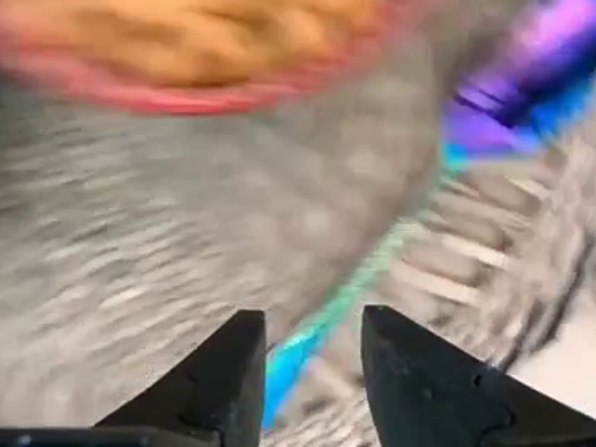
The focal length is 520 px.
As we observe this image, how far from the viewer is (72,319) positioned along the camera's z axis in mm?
166

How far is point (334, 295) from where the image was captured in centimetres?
16.6

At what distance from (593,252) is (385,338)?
0.113 m

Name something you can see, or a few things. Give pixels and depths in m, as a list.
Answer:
- round woven straw placemat (82,244): 0.161 m
- slim blue spoon (465,116): 0.152 m

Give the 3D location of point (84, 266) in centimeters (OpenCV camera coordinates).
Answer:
(-6.9, 1.4, 16.2)

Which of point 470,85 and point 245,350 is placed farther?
point 470,85

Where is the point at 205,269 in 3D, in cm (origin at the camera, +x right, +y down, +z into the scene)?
(-2.9, 1.5, 16.3)

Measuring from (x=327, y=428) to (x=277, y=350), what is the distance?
0.106ft

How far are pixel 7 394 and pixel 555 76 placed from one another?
0.652 feet

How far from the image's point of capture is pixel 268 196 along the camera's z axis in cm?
15.8

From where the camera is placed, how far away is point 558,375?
177 millimetres

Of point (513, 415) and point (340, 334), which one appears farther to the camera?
point (340, 334)

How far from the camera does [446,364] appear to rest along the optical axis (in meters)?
0.076

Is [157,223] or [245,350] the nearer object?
[245,350]

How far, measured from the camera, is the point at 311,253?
0.163 meters

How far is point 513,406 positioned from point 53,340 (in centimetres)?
15.0

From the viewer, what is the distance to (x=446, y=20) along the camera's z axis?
0.495ft

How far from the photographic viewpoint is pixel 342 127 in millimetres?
155
